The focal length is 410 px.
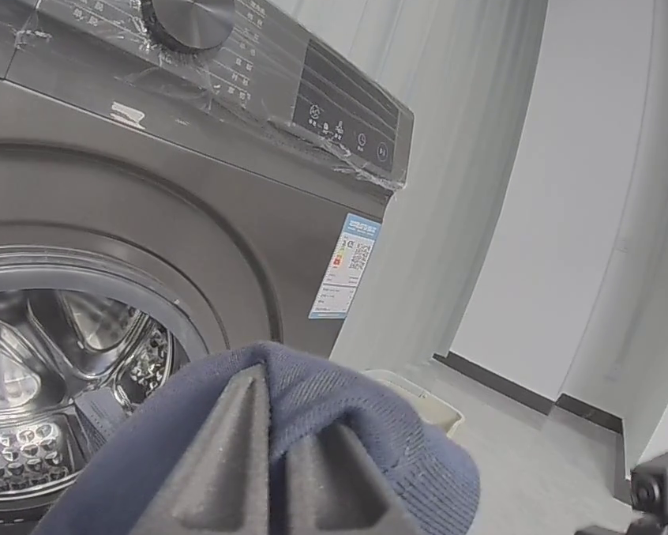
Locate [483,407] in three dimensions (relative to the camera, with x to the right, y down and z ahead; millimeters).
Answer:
(764, 732, 2110)

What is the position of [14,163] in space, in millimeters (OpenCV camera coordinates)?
(-172, -48, 176)

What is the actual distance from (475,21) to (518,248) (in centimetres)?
130.9

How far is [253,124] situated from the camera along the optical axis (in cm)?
26.7

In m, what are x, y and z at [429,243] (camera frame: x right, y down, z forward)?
(0.426, -0.096, 1.844)

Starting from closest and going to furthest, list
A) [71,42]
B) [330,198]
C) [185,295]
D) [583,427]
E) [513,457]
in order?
[71,42] < [185,295] < [330,198] < [513,457] < [583,427]

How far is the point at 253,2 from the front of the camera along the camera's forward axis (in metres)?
0.24

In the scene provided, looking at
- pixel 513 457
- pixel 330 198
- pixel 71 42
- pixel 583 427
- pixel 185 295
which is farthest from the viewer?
pixel 583 427

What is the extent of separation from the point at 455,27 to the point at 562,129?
1194 millimetres

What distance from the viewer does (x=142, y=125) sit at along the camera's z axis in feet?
0.70

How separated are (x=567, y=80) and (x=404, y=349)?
73.17 inches

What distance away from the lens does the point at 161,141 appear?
0.741ft

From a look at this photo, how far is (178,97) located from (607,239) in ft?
8.22

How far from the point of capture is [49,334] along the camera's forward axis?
501mm

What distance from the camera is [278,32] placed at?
0.850 feet

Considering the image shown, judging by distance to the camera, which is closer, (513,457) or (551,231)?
(513,457)

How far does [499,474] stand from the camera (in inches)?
57.70

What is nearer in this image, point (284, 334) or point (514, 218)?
point (284, 334)

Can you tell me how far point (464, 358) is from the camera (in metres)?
2.49

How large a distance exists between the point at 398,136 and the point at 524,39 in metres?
2.26

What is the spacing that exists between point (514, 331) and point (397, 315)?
35.21 inches

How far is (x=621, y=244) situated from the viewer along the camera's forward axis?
219.1 centimetres
